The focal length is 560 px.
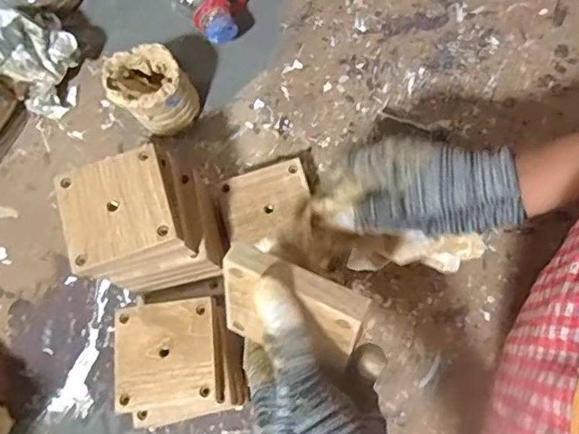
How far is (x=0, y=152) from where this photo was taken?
0.59 metres

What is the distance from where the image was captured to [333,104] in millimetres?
571

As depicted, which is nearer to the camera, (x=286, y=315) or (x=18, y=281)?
(x=286, y=315)

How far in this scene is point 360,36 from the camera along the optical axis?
0.59 meters

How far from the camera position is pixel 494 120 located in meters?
0.54

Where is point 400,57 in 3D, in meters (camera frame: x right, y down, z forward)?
(0.118, -0.168, 0.575)

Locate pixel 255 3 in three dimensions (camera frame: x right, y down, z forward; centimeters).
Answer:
(-3.7, -23.9, 61.8)

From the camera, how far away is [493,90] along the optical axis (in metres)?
0.55

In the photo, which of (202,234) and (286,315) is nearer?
(286,315)

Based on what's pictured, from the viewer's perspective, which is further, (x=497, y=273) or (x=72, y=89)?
(x=72, y=89)

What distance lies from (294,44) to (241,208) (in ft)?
0.66

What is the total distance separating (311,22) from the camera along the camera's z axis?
0.60 m

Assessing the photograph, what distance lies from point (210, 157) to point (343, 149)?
0.447 feet

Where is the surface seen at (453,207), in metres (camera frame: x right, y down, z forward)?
(0.103, -0.006, 0.342)

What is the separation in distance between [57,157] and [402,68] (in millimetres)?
368

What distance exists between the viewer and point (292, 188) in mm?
518

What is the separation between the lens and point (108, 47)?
618mm

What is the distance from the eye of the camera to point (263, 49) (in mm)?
601

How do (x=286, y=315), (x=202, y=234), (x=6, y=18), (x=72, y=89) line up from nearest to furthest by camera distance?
(x=286, y=315) → (x=202, y=234) → (x=6, y=18) → (x=72, y=89)

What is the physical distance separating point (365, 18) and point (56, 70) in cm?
32.5

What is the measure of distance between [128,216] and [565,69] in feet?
1.45

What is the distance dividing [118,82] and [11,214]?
0.18 metres

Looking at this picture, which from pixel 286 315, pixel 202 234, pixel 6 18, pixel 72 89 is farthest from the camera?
pixel 72 89
